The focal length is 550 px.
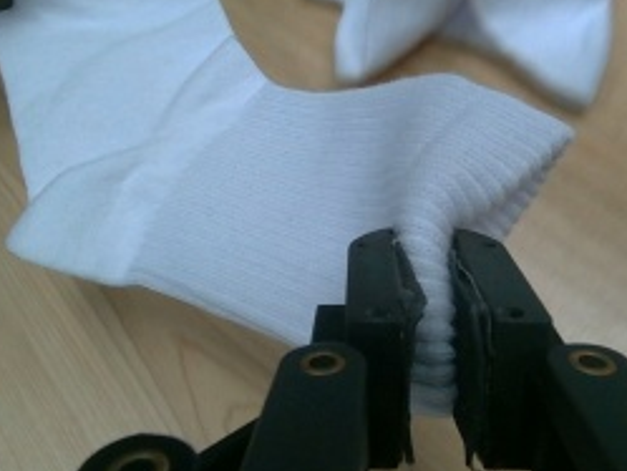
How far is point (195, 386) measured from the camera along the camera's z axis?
17.0cm

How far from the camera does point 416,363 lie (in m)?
0.088

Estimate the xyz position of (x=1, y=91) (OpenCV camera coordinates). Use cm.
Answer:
(-13.9, -6.4, 26.2)

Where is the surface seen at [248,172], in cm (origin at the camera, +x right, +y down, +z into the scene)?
(-1.8, -1.8, 15.7)

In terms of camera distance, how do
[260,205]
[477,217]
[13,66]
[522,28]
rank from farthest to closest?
[13,66] → [522,28] → [260,205] → [477,217]

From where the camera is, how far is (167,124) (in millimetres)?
185

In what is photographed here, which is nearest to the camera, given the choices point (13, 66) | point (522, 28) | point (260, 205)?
point (260, 205)

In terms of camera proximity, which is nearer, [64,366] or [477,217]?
[477,217]

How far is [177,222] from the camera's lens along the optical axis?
14.9cm

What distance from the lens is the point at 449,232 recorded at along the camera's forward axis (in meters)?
0.103

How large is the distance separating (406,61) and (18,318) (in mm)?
167

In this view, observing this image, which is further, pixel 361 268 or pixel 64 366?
pixel 64 366

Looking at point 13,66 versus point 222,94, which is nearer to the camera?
point 222,94

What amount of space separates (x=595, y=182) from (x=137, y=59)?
0.162m

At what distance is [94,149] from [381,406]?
14.6 cm

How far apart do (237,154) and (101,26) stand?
9.0 centimetres

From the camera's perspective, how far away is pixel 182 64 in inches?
7.83

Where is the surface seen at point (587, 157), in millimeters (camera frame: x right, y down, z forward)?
(87, -25, 166)

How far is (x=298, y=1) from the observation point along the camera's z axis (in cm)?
23.9

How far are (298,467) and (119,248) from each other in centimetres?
10.7

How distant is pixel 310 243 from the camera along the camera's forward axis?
0.428ft

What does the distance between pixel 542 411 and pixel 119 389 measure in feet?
0.472

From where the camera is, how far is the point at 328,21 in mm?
228
